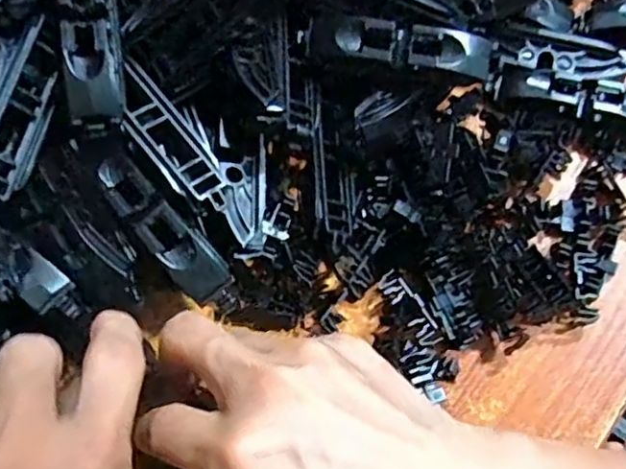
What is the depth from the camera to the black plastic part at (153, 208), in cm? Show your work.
Opposite edges: (84, 136), (217, 295)
Physical size across the line of sight: about 7.5 cm
Apparent size = sqrt((217 - 84)^2 + (295 - 136)^2) = 207 px
Focal length: about 630 px
Distance = focal length * physical size / apparent size = 630 * 7.5 / 207 = 22.8 cm
